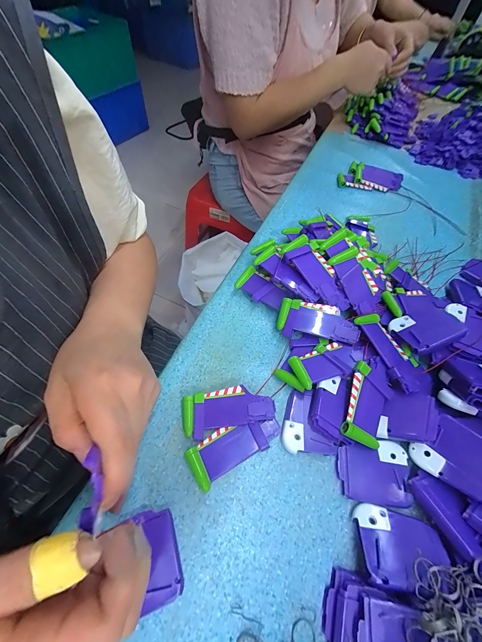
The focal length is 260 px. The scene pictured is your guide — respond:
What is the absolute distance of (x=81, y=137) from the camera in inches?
8.16

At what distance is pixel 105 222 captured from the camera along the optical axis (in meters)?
0.266

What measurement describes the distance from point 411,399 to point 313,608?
0.617 ft

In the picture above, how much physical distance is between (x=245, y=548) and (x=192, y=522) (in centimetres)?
4.9

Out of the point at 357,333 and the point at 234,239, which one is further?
the point at 234,239

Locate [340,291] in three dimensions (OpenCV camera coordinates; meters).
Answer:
(0.119, -0.035, 0.308)

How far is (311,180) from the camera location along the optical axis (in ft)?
1.626

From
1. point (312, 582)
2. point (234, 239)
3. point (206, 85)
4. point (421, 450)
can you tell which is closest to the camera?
point (312, 582)

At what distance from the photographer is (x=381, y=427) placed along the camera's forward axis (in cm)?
24.6

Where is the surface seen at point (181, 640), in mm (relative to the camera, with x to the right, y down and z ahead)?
(-42, 229, 184)

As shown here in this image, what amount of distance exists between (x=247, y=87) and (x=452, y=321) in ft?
1.879

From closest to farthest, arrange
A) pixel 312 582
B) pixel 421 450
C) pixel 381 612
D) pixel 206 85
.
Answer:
pixel 381 612 < pixel 312 582 < pixel 421 450 < pixel 206 85

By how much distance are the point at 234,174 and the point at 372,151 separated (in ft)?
1.164

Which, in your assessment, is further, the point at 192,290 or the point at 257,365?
the point at 192,290

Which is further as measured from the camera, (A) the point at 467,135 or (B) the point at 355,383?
(A) the point at 467,135

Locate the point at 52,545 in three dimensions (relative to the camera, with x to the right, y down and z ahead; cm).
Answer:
(-8.8, 10.5, 12.1)

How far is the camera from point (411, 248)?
1.293 ft

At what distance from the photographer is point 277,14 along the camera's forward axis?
1.528ft

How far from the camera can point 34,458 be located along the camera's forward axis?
0.249 meters

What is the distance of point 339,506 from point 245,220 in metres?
0.755

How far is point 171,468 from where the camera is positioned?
240 mm

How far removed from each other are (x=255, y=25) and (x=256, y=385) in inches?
24.51

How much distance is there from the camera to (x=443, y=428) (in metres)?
0.230
